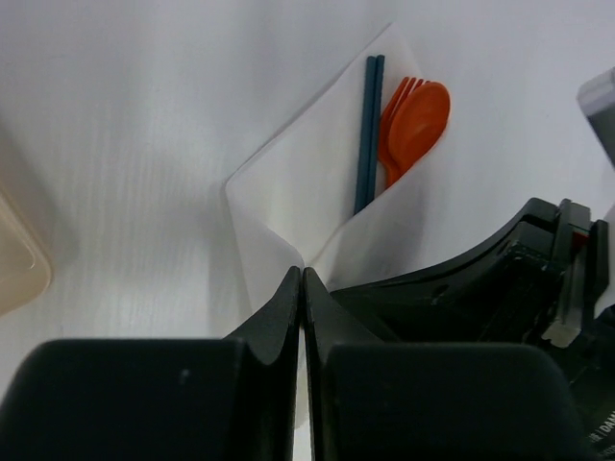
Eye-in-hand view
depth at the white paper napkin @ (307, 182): 7.7 inches.
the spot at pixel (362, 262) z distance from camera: 8.8 inches.
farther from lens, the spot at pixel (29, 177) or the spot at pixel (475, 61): The spot at pixel (475, 61).
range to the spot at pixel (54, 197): 5.9 inches.
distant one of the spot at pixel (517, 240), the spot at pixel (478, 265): The spot at pixel (478, 265).
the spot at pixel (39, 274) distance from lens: 6.0 inches.
